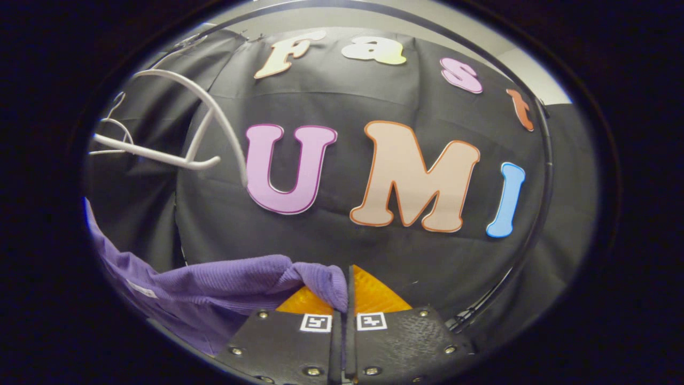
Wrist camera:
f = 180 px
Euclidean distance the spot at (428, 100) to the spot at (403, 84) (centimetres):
9.7
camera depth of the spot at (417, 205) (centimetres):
39.0
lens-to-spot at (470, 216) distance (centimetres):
39.9
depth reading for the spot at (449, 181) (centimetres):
38.2
